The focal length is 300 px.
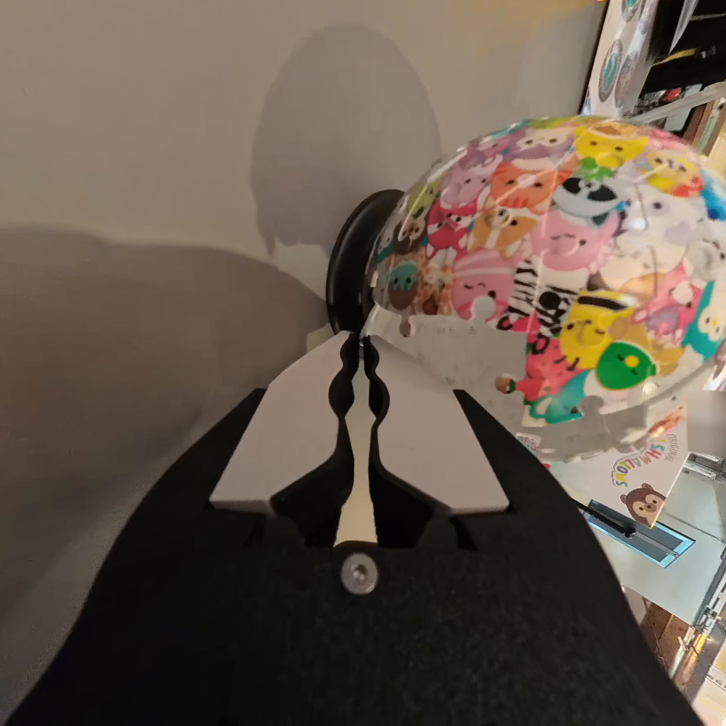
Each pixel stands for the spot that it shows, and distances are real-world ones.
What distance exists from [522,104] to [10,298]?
0.30 m

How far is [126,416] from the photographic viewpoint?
0.10 m

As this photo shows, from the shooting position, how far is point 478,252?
0.08m

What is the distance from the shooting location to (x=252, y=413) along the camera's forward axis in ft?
0.28

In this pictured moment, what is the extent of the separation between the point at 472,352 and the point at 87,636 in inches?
3.62

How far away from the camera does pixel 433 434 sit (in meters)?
0.08

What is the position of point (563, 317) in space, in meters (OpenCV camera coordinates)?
(0.047, -0.011, 0.071)

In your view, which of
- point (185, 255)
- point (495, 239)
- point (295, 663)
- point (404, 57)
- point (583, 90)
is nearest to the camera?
point (295, 663)

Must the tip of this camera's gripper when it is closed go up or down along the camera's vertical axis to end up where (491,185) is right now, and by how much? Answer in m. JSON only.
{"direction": "up", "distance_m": 0.036}

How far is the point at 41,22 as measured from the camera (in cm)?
6.3

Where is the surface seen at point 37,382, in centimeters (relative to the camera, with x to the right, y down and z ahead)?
(-8.6, 0.5, 8.0)

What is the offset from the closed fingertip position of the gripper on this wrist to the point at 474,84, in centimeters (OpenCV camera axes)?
(6.4, -14.8, 3.0)

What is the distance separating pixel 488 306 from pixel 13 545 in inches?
5.86

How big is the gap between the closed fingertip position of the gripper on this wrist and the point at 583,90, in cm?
36.5

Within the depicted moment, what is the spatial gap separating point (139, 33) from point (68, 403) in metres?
0.10

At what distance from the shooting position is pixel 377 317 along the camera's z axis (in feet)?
0.36

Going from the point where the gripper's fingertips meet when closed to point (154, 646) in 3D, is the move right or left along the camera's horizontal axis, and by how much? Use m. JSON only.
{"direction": "left", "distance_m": 0.028}

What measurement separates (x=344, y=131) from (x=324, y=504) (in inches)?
5.35

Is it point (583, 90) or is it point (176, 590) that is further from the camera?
point (583, 90)

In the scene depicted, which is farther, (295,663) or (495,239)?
(495,239)

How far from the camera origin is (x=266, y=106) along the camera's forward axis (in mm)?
99

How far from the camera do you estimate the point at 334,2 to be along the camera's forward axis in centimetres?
10.3

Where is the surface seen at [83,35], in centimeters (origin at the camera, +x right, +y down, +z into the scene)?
(-6.2, -7.2, 6.7)

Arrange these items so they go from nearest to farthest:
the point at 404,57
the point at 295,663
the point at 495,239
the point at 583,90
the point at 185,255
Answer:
the point at 295,663 → the point at 495,239 → the point at 185,255 → the point at 404,57 → the point at 583,90

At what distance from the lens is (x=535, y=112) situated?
0.24 m

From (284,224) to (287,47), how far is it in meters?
0.05

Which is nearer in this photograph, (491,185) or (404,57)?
(491,185)
